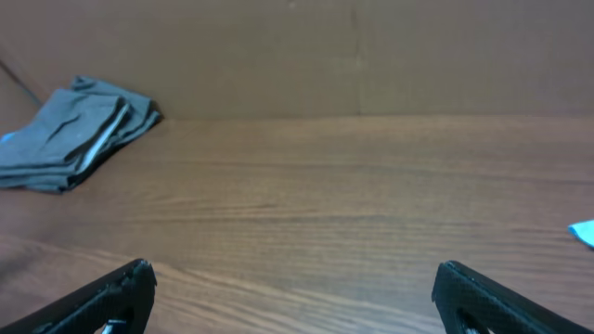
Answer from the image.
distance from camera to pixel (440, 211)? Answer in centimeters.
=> 37.5 cm
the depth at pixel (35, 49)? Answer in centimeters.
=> 71.6 cm
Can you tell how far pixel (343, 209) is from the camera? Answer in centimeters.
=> 40.7 cm
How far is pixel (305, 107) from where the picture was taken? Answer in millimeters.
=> 611 mm
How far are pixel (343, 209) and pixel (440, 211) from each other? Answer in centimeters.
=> 12.0 cm
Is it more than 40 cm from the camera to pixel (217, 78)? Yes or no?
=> Yes
